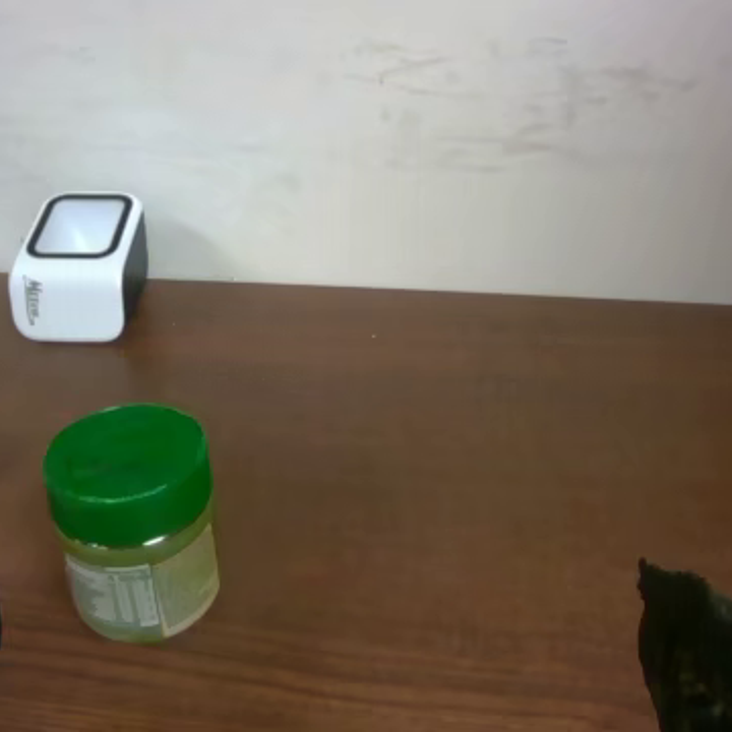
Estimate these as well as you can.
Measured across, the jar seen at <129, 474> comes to 6cm.
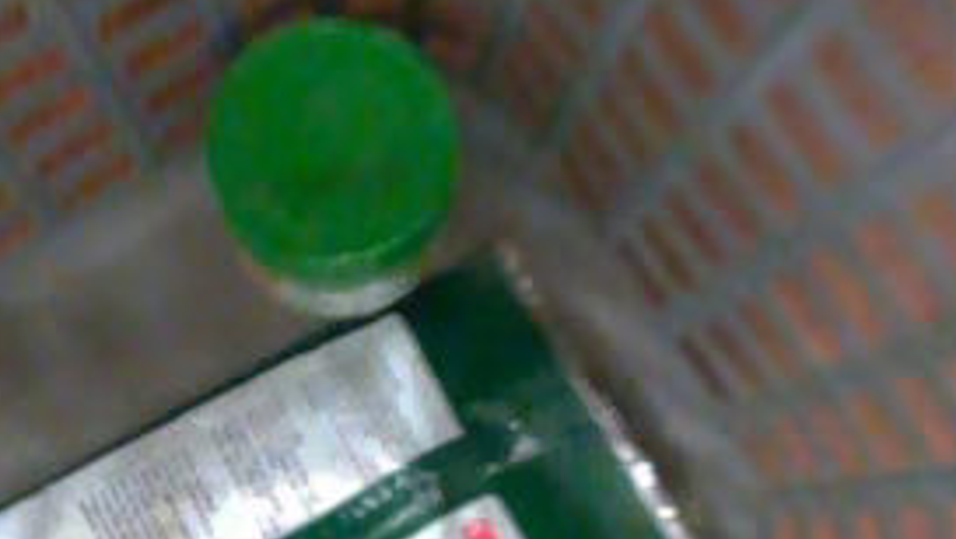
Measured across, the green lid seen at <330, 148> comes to 7cm.
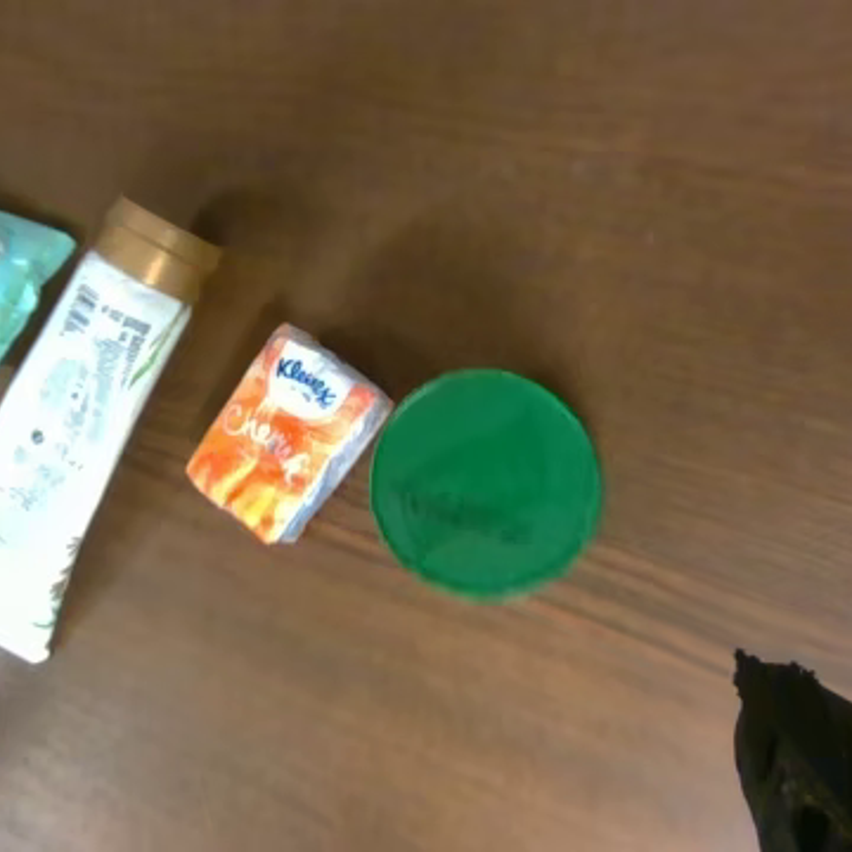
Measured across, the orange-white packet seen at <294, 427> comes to 7cm.
